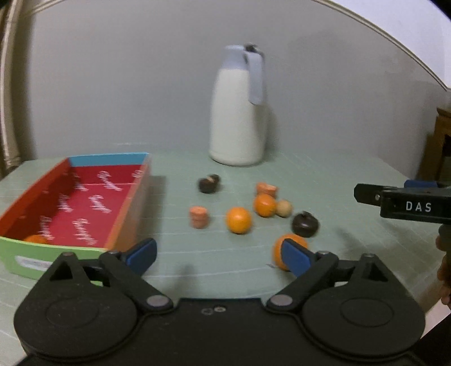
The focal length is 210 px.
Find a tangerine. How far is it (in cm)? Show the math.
Position in the image: (238, 219)
Endpoints: (225, 220), (251, 220)
Size in pixels = 251 − 225 = 26 px
Real size ≈ 3.1 cm
Depth = focal length × real size ÷ size in pixels = 210 × 3.1 ÷ 26 = 25.0 cm
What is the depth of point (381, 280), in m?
0.068
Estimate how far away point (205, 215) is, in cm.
26.0
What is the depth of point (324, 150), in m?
0.648
